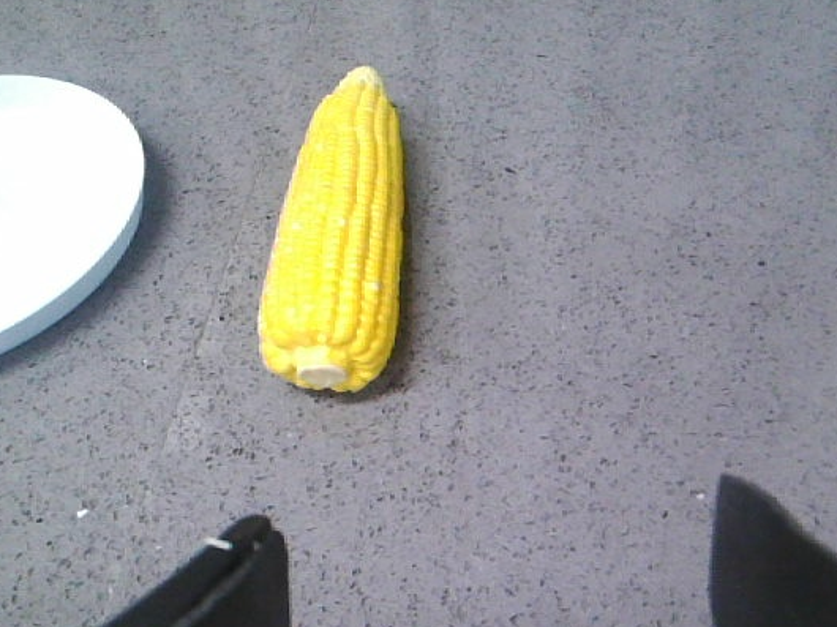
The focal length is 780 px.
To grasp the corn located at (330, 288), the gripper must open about 1.9 in.
